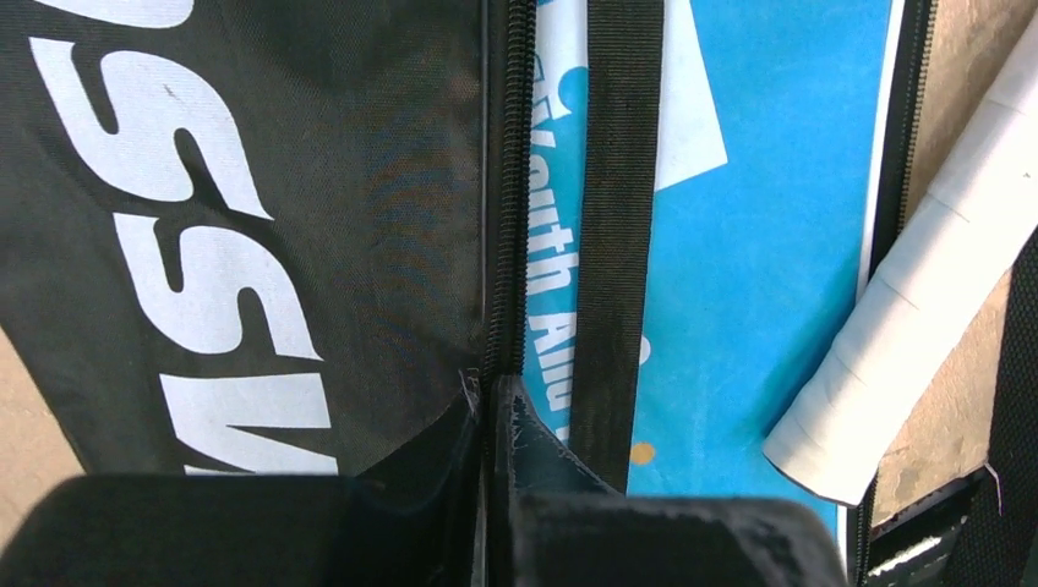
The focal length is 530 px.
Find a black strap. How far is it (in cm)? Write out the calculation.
Location: (600, 339)
Opposite edges: (580, 242), (647, 245)
Size in the image = √((647 - 580)² + (245 - 242)²) = 67 px
Physical size ≈ 1.9 cm
Depth = focal length × physical size / size in the image = 530 × 1.9 / 67 = 15.0 cm
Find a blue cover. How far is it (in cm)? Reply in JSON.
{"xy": [772, 64], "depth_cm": 13.9}
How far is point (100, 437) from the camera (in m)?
0.160
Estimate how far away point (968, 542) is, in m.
0.193
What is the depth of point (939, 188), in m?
0.140
